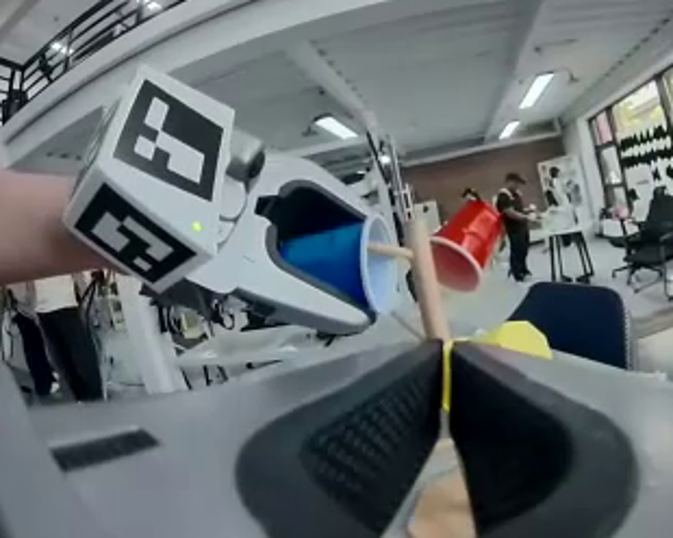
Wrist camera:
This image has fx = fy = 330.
Please compute the straight-line distance between the mug tree at (426, 276) and point (500, 129). [m]
5.65 m

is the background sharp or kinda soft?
Soft and a bit blurry

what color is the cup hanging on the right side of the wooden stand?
It's red on the outside.

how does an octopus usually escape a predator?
It squirts ink and jets away, often using camouflage as well.

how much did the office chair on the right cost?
Can't tell from the photo

